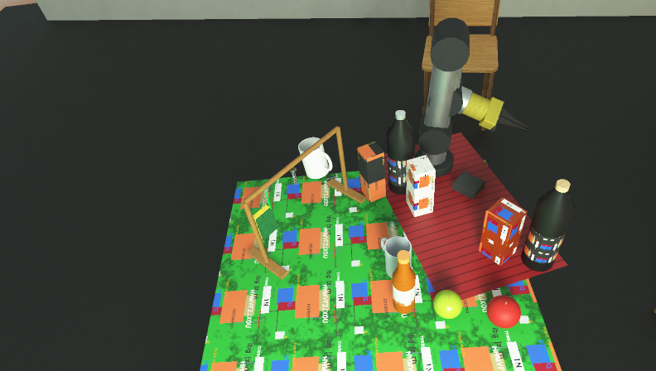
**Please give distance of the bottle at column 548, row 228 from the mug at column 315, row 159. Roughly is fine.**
Straight line: 67 cm.

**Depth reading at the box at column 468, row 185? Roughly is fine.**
The camera is 150 cm from the box at column 468, row 185.

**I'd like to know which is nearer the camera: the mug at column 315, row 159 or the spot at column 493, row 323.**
Should be the spot at column 493, row 323.

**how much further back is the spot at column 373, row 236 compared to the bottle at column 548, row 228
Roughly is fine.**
It's 29 cm farther away.

